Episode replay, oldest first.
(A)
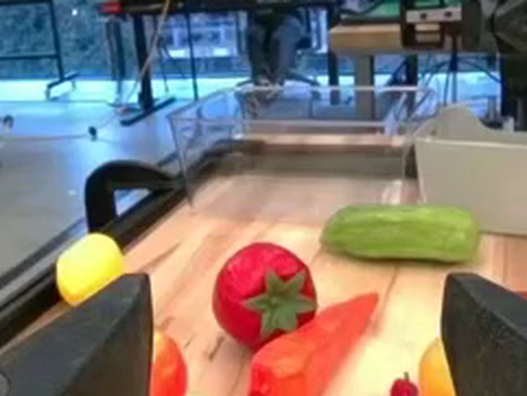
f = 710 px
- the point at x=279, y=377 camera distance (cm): 38
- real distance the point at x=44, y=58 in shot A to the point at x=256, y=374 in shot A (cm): 479
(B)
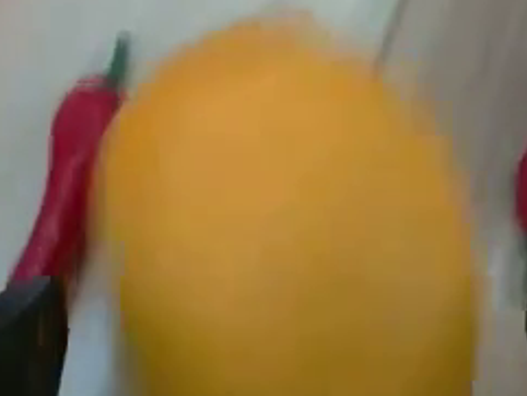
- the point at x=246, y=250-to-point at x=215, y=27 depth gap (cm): 6
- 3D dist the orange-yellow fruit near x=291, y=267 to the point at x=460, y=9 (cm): 9
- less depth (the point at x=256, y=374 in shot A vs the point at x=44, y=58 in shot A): point at x=256, y=374 in shot A
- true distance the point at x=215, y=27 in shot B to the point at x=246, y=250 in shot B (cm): 8
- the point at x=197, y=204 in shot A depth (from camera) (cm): 74
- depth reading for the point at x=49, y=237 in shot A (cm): 292
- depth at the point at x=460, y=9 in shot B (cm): 16
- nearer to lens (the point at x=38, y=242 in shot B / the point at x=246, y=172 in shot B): point at x=246, y=172 in shot B
